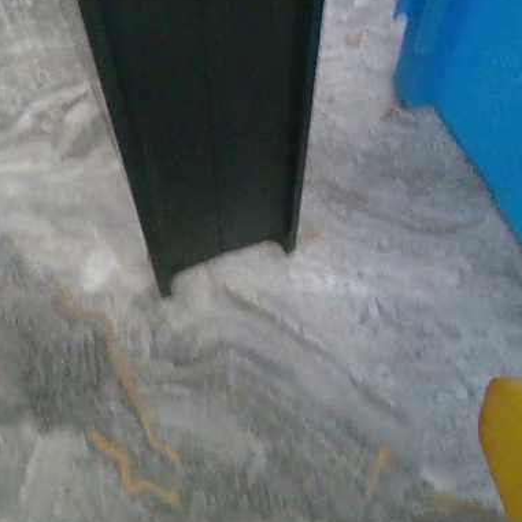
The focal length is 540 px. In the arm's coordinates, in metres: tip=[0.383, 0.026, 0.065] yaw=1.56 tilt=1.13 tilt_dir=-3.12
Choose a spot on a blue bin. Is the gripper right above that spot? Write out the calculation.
Blue bin: at (514, 3)
Where the gripper would land: (219, 478)
Gap right in the image: about 0.081 m
Gap up in the image: about 0.099 m
Image right, in the arm's axes = (cos(yaw), sin(yaw)) = (cos(1.56), sin(1.56)) = (0.011, 1.000)
Image up, in the arm's axes = (-sin(yaw), cos(yaw)) = (-1.000, 0.011)
Move = gap right * image right + gap up * image up = 0.081 * (0.011, 1.000) + 0.099 * (-1.000, 0.011) = (-0.098, 0.082) m
Target = tip + move = (0.383, 0.026) + (-0.098, 0.082) = (0.285, 0.108) m
Distance to move = sqrt((-0.098)^2 + 0.082^2) = 0.128 m
Lined up (within 0.02 m)? 0.128 >= 0.02, so no
